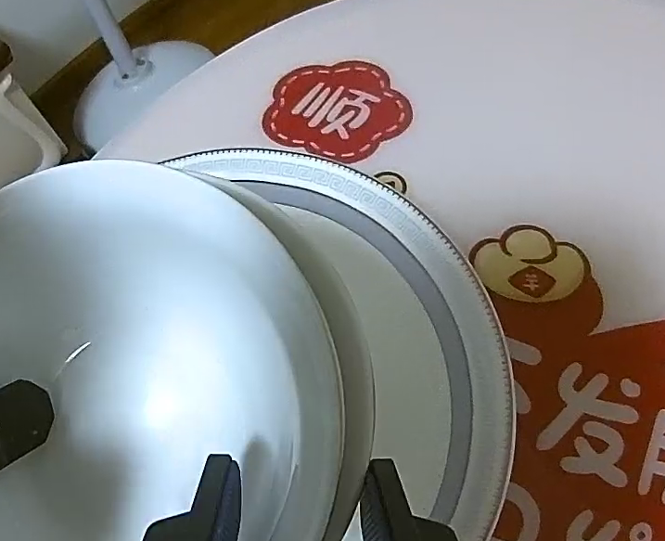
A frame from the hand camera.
Input: I want to know how far the surface at 159,205 is from the camera. I need it in cm. Tell me briefly.
Output: I'd estimate 13.7 centimeters.
Input: What distance is the surface at 479,523 from the camera at? I need it in cm. Tell me briefly.
Output: Looks like 15.6 centimeters.
Input: For this image, determine the depth of the surface at 271,100. I need it in cm. Tell me briefly.
Output: Maybe 29.2 centimeters.
Input: The surface at 406,452 and the surface at 636,46: which is further from the camera? Tell me briefly.
Output: The surface at 636,46, by depth.
Input: Can you tell how far the surface at 155,496 is from the camera? I need it in cm. Tell me briefly.
Output: Maybe 14.0 centimeters.
Input: What depth does the camera see the surface at 293,141 at? I need it in cm. Tell me briefly.
Output: The surface at 293,141 sits about 27.8 centimeters away.
Input: What's the straight distance from the surface at 293,141 over to the surface at 636,46? I need it in cm. Tell me briefly.
Output: About 21.0 centimeters apart.
